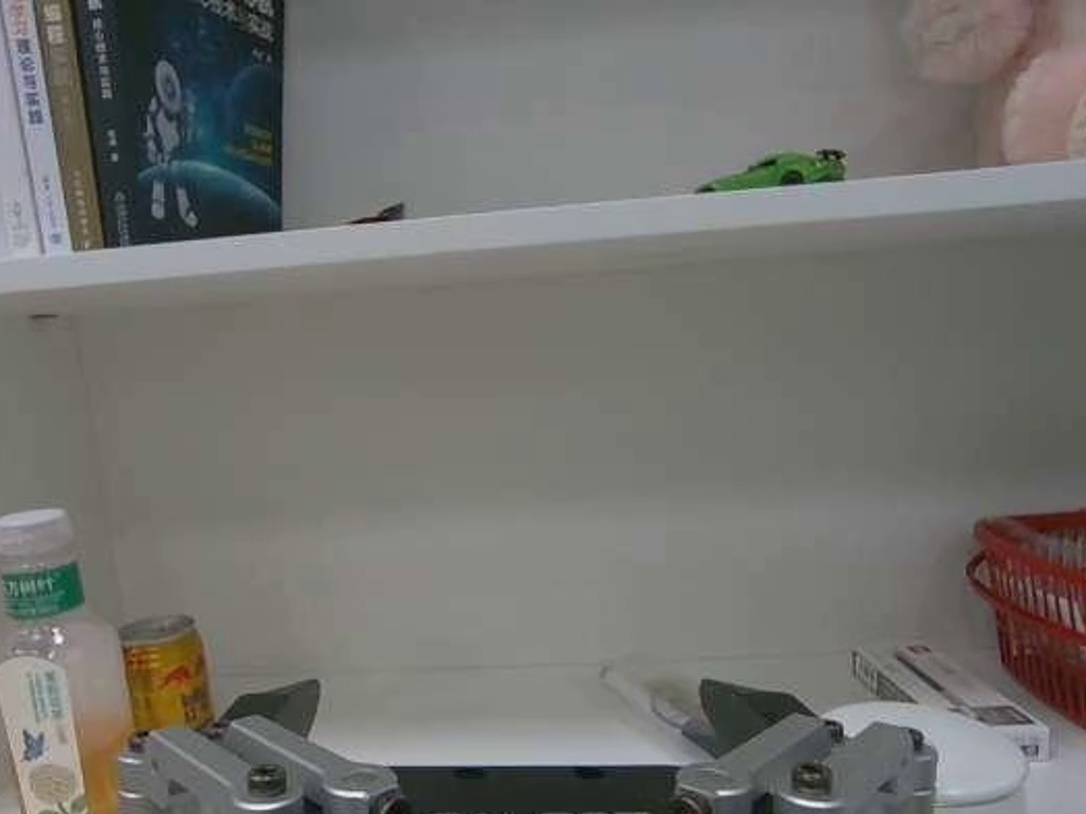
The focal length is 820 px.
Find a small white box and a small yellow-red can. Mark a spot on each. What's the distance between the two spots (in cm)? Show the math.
Small white box: at (915, 674), depth ~ 58.8 cm
Small yellow-red can: at (164, 647), depth ~ 58.4 cm
Gap across the image ~ 54.2 cm
Depth gap = 58.8 - 58.4 = 0.4 cm
Total distance = sqrt(gap across the image**2 + depth gap**2) = sqrt(54.2**2 + 0.4**2) = 54.2 cm
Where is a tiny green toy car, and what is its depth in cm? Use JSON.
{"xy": [786, 166], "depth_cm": 43.2}
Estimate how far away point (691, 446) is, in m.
0.658
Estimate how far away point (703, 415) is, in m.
0.651
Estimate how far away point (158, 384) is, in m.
0.686
